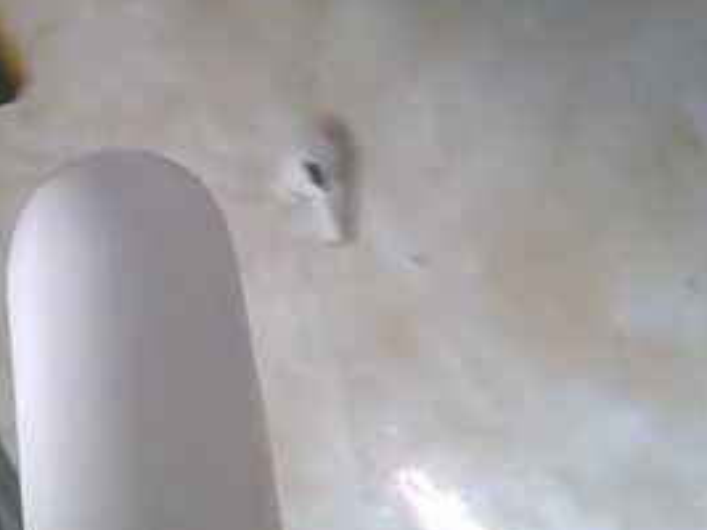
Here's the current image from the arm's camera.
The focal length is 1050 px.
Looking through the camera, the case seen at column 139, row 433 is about 0.08 m away.
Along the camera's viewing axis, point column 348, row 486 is 0.29 m out.
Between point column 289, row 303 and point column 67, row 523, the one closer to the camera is point column 67, row 523.
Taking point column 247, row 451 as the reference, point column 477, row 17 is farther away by 0.21 m.
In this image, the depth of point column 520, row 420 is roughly 0.27 m.
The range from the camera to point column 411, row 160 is 0.30 m.
